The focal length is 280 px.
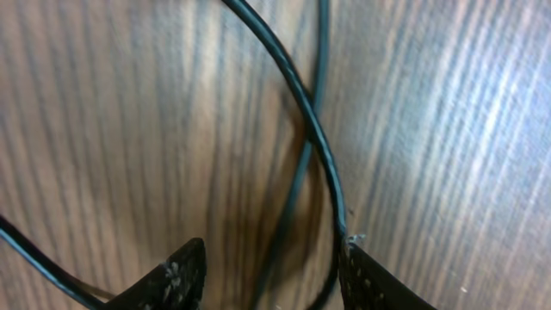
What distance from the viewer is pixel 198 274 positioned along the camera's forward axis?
8.7cm

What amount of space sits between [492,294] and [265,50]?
13.1 centimetres

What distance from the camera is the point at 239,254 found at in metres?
0.118

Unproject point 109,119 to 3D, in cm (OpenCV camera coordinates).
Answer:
(-6.5, -1.4, 10.8)

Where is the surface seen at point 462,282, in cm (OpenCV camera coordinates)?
(7.6, 5.2, 11.2)

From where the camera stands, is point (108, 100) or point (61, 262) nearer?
point (108, 100)

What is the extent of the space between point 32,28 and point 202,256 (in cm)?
10.4

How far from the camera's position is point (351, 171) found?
0.105 meters

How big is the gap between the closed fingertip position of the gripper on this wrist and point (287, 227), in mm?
19

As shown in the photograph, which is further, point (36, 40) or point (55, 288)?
point (55, 288)

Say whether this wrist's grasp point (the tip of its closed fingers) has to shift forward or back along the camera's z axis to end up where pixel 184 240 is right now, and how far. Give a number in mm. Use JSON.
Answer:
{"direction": "forward", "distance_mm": 23}

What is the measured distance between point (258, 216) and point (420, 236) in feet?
0.211

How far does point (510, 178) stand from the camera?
101mm

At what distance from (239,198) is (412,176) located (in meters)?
0.066

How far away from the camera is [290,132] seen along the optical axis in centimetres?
10.3

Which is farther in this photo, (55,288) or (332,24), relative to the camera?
(55,288)

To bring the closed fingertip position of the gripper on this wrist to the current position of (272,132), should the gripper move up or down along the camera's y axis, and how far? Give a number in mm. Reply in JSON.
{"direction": "up", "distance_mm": 42}

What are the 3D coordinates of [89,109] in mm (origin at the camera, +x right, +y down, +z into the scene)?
(-73, -18, 108)

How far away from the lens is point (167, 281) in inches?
2.55

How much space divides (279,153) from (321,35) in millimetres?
44

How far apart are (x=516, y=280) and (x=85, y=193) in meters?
0.179

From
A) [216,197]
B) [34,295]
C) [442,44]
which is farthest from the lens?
[34,295]

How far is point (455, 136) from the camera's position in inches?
3.89

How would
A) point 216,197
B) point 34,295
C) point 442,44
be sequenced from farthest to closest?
1. point 34,295
2. point 216,197
3. point 442,44

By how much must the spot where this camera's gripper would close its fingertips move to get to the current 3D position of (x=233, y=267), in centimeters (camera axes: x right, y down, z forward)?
(-1.7, 1.4, 2.4)

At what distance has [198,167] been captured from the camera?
110 millimetres

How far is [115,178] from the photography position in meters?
0.114
